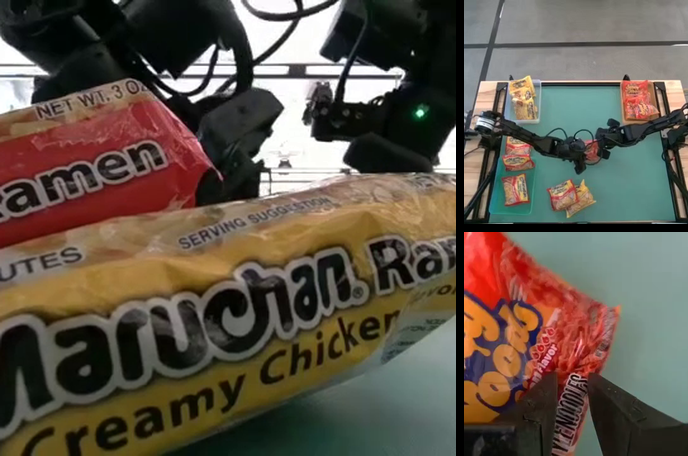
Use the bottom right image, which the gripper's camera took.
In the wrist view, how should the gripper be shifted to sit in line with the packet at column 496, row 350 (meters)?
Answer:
left by 0.04 m; up by 0.02 m
